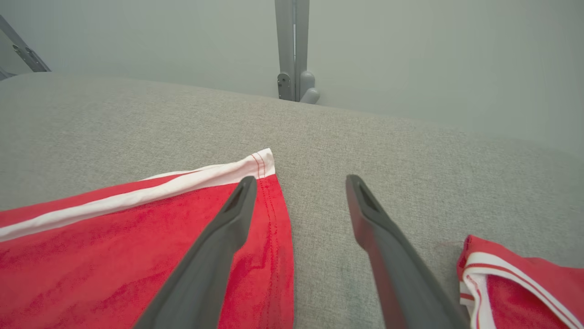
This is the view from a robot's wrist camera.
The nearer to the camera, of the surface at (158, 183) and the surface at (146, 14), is the surface at (158, 183).
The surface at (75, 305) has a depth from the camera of 0.152 m.
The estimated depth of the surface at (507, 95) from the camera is 0.492 m.
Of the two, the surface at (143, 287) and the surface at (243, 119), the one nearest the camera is the surface at (143, 287).
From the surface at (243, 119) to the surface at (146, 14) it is 0.516 m.
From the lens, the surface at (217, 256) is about 0.069 m away.
